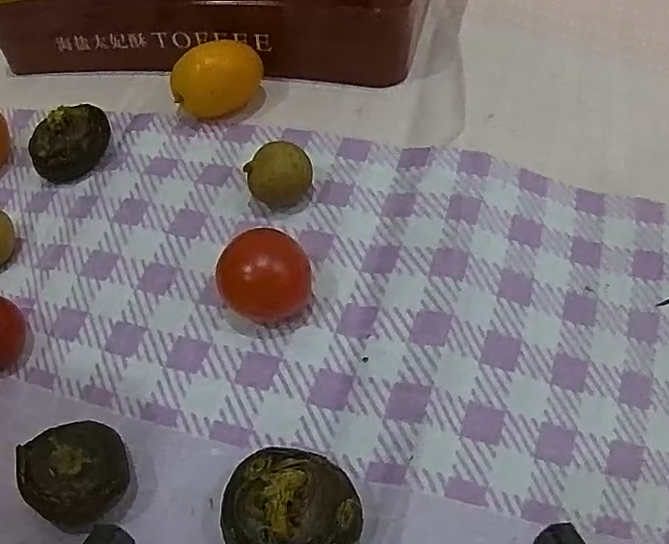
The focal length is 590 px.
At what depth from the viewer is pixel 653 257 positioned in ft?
0.701

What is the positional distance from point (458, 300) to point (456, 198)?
0.046 m

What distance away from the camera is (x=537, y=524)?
0.535ft

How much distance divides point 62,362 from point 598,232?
0.694 ft

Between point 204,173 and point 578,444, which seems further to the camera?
point 204,173

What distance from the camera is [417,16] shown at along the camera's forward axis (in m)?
0.262

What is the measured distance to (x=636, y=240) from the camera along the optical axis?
0.218m

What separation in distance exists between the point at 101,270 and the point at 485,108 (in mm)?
179

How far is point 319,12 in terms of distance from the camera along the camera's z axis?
24.1cm

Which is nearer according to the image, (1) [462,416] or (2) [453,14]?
(1) [462,416]

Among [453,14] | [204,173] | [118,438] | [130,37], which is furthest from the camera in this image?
[453,14]

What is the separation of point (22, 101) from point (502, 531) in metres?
0.311

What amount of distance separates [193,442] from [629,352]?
6.07 inches

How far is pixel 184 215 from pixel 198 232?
1.1 cm

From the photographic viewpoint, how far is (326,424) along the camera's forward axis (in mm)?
184

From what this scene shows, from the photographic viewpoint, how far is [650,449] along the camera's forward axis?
17.5 cm

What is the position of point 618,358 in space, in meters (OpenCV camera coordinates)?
(0.100, 0.028, 0.192)

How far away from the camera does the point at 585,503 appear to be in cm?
16.6

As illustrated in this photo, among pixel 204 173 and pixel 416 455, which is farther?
pixel 204 173

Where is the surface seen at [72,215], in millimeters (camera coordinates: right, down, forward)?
(-112, -28, 239)

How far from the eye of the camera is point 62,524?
15.4 cm

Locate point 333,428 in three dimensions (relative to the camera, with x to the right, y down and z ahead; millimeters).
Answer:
(0, 49, 183)

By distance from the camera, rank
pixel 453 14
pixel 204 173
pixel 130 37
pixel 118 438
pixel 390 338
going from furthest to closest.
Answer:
pixel 453 14 > pixel 130 37 > pixel 204 173 > pixel 390 338 > pixel 118 438
